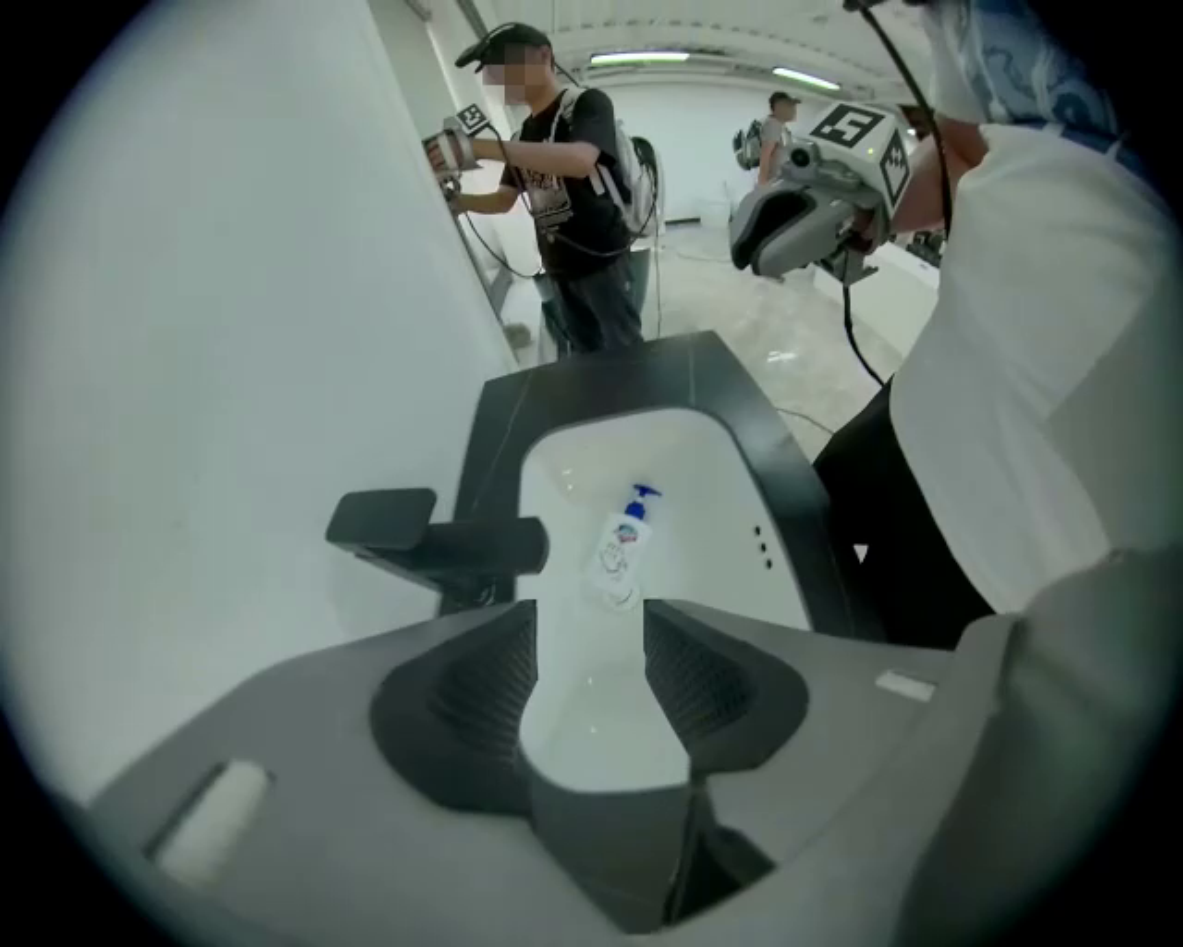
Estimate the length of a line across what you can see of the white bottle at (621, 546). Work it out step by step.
Real size ≈ 15.6 cm
Edge pixels: (610, 606), (630, 502)
Size in the image = √((630 − 610)² + (606 − 502)²) = 106 px
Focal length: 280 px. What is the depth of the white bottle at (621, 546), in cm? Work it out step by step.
Depth = focal length × real size ÷ size in the image = 280 × 15.6 ÷ 106 = 41.2 cm
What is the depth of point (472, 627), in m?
0.071
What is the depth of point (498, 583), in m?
0.282
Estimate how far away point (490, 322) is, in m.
0.656
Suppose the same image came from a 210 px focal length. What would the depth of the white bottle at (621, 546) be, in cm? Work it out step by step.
Depth = focal length × real size ÷ size in the image = 210 × 15.6 ÷ 106 = 30.9 cm
